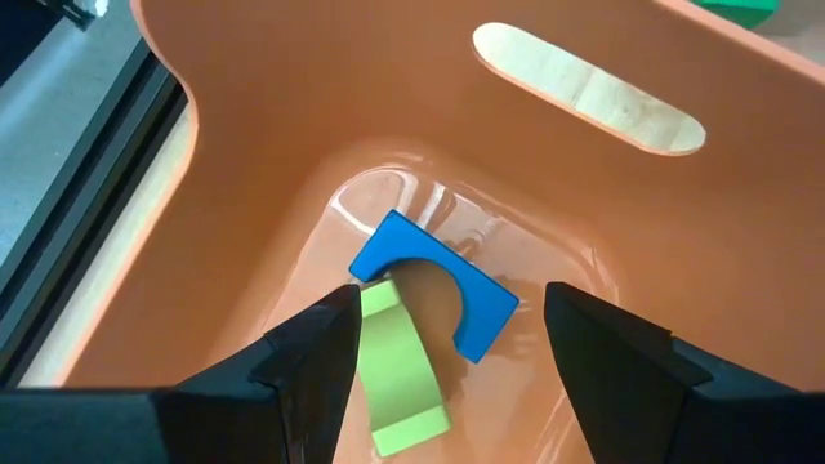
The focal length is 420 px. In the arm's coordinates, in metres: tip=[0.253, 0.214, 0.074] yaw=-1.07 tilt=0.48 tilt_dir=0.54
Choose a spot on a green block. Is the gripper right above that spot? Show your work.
Green block: pixel (405, 404)
Going straight down, the gripper lands at: (442, 301)
Gap right in the picture ≈ -0.015 m
Gap up in the picture ≈ -0.038 m
Picture right, in the arm's axes = (cos(yaw), sin(yaw)) = (cos(-1.07), sin(-1.07)) = (0.480, -0.877)
Picture up, in the arm's axes = (-sin(yaw), cos(yaw)) = (0.877, 0.480)
Move = gap right × picture right + gap up × picture up = -0.015 × (0.480, -0.877) + (-0.038) × (0.877, 0.480) = (-0.041, -0.005) m
Goal = tip + move = (0.253, 0.214) + (-0.041, -0.005) = (0.212, 0.209) m
Distance to move = √((-0.041)² + (-0.005)²) = 0.041 m
Lined up (within 0.02 m)? 0.041 ≥ 0.02, so no
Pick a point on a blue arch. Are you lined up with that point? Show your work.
Blue arch: pixel (400, 242)
Going straight down, the gripper lands at: (442, 301)
Gap right in the picture ≈ -0.017 m
Gap up in the picture ≈ 0.022 m
Picture right, in the arm's axes = (cos(yaw), sin(yaw)) = (cos(-1.07), sin(-1.07)) = (0.480, -0.877)
Picture up, in the arm's axes = (-sin(yaw), cos(yaw)) = (0.877, 0.480)
Move = gap right × picture right + gap up × picture up = -0.017 × (0.480, -0.877) + 0.022 × (0.877, 0.480) = (0.011, 0.025) m
Goal = tip + move = (0.253, 0.214) + (0.011, 0.025) = (0.264, 0.239) m
Distance to move = √(0.011² + 0.025²) = 0.027 m
Lined up (within 0.02 m)? 0.027 ≥ 0.02, so no
